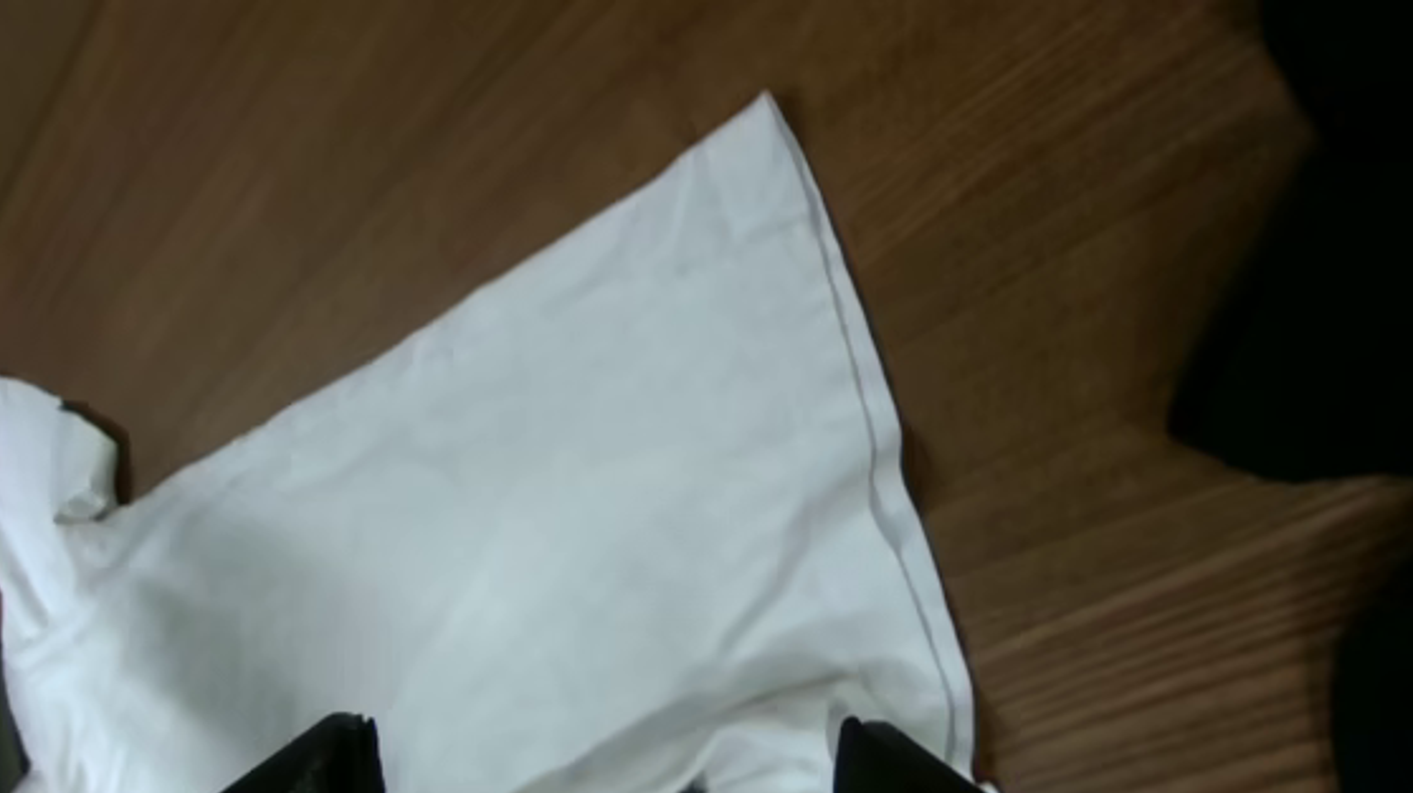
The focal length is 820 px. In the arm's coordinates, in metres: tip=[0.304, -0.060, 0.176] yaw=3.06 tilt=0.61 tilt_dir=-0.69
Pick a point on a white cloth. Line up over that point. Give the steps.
White cloth: at (555, 548)
Going straight down, the gripper lands at: (910, 519)
Error right in the image ~ -0.135 m
Error up in the image ~ -0.024 m
Image right, in the arm's axes = (cos(yaw), sin(yaw)) = (cos(3.06), sin(3.06)) = (-0.997, 0.082)
Image up, in the arm's axes = (-sin(yaw), cos(yaw)) = (-0.082, -0.997)
Move = error right * image right + error up * image up = -0.135 * (-0.997, 0.082) + (-0.024) * (-0.082, -0.997) = (0.137, 0.013) m
Goal = tip + move = (0.304, -0.060) + (0.137, 0.013) = (0.441, -0.047) m
Length of the move = sqrt(0.137**2 + 0.013**2) = 0.138 m
Lined up already (within 0.02 m)? 0.138 >= 0.02, so no
